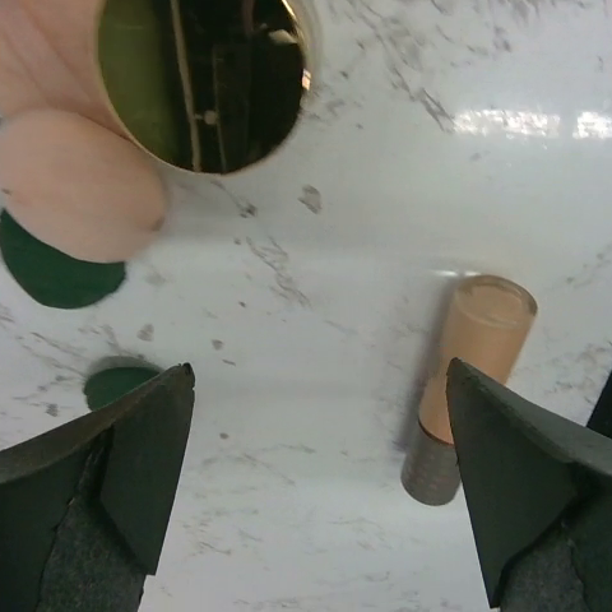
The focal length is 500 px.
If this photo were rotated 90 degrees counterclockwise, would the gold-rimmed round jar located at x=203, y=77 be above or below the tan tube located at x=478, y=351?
below
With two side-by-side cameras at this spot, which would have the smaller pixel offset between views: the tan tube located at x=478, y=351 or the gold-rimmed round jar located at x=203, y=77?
the tan tube
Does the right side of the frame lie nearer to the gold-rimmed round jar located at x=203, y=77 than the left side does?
no
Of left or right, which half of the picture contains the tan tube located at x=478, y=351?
right
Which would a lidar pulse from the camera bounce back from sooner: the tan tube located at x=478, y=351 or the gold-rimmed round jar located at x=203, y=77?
the gold-rimmed round jar
